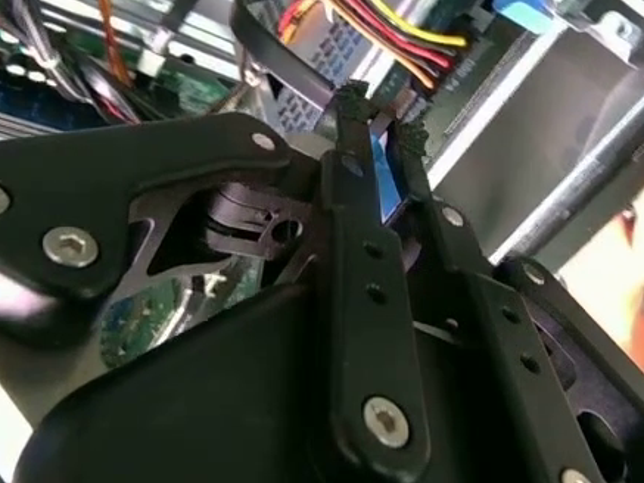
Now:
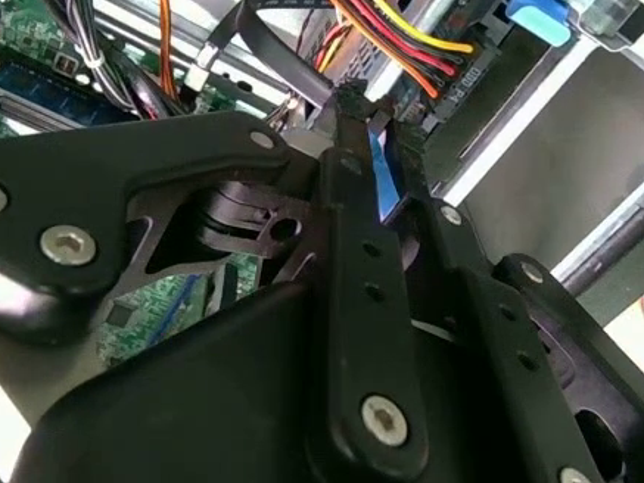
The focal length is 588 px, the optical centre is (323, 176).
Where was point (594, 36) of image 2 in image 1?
[563, 17]
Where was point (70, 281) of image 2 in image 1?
on the gripper
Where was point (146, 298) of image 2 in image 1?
hidden
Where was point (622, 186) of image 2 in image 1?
[573, 137]
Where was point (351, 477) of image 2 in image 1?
on the gripper
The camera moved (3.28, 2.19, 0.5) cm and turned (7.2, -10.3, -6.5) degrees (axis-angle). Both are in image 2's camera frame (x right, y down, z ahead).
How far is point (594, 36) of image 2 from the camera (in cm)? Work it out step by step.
In image 1: (563, 17)
Lens distortion: small
Without the rotation = (563, 17) rotated by (-7.2, 10.3, 6.5) degrees = (704, 119)
Parallax in x = 704 - 594 = 110 px
Pixels from centre = 704 - 323 = 381 px
Depth = (focal length * move right - pixels from centre * move ahead) / parallax = (588 * 3.28 - 381 * 0.5) / 110 = (1928.64 - 190.5) / 110 = 1738.14 / 110 = 15.8 cm
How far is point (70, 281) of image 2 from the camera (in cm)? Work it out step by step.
In image 1: it moves with the camera, so can't triangulate
Depth ~ 6.5 cm
